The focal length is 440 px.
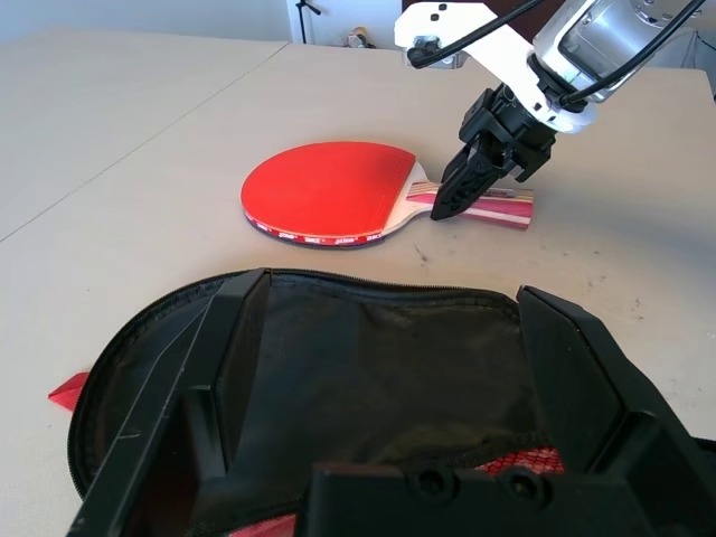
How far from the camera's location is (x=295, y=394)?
0.254 metres

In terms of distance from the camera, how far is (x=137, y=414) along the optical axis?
0.237 ft

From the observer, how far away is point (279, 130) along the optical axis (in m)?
0.500

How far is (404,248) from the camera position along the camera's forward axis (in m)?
0.353

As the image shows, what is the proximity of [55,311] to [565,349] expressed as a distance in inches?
13.41

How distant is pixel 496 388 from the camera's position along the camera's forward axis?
0.826ft

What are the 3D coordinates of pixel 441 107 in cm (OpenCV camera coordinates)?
(9.7, -19.2, 51.8)

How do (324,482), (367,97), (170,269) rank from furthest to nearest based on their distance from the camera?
(367,97)
(170,269)
(324,482)

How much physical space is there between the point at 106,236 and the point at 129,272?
0.059 metres

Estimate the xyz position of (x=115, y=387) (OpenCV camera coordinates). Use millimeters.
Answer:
(-145, 70, 263)

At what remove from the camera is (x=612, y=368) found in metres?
0.087

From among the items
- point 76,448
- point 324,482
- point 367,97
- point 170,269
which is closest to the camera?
point 324,482

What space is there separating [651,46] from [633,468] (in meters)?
0.236

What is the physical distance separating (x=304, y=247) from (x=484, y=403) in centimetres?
18.5

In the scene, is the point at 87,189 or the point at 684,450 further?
the point at 87,189

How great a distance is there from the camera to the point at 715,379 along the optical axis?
25.5 cm

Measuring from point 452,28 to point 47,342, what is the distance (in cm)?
33.6

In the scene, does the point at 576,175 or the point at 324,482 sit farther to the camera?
the point at 576,175

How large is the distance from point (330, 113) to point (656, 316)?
39.3 cm

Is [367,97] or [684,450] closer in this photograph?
[684,450]

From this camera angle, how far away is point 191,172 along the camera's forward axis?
444 mm

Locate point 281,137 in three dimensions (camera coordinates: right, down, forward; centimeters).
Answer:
(-8.6, -14.9, 48.9)

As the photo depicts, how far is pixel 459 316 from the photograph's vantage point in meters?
0.293
